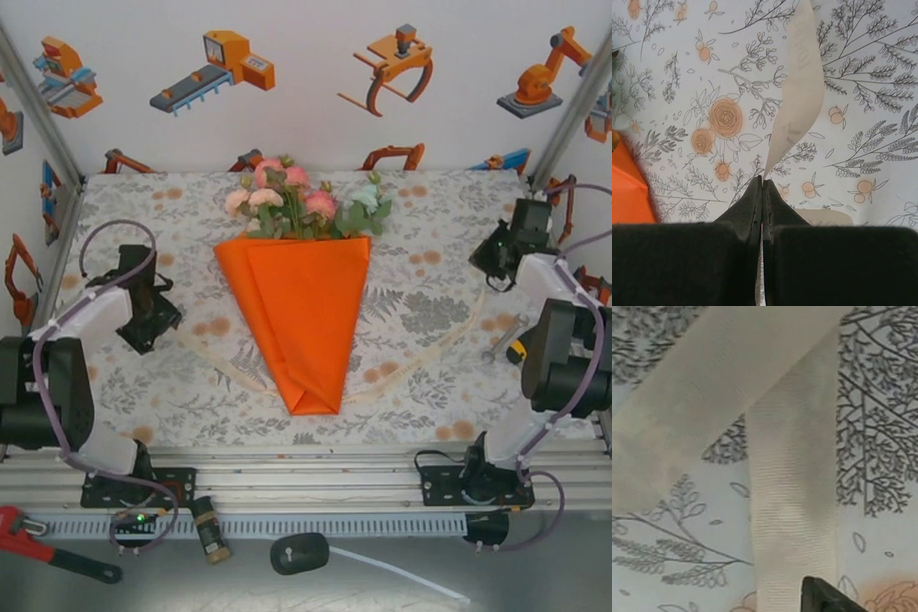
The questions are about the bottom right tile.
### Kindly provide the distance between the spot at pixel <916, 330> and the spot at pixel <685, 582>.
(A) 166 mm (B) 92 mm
B

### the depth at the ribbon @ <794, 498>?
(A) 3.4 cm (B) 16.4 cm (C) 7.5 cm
B

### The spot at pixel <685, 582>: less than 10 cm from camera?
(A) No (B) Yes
A

